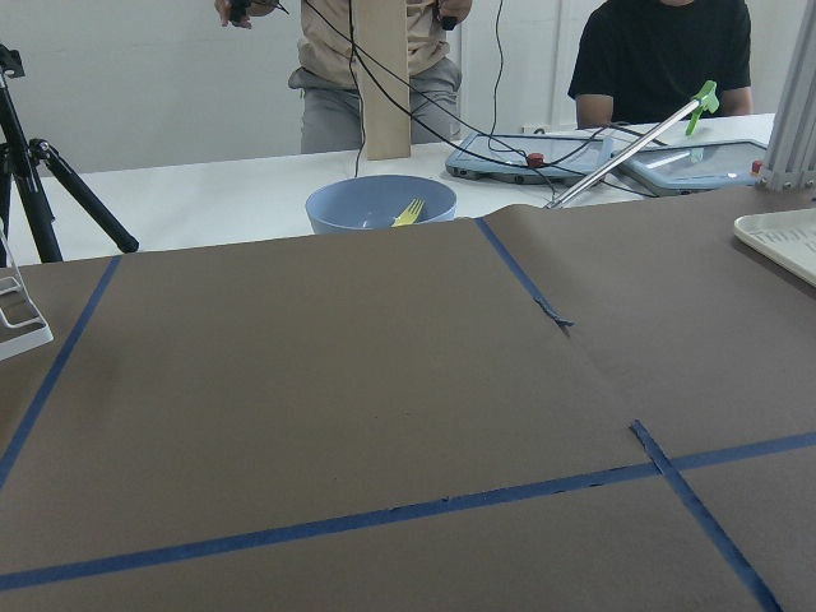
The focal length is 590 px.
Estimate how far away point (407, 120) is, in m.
1.199
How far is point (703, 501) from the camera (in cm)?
33.2
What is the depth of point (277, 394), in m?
0.425
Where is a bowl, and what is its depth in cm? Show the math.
Location: (366, 203)
Opposite edges: (306, 209), (454, 194)
Apparent size = sqrt((454 - 306)^2 + (209 - 194)^2) = 149 px
True size: about 19.6 cm
Distance from the camera = focal length * true size / apparent size = 590 * 19.6 / 149 = 77.6 cm
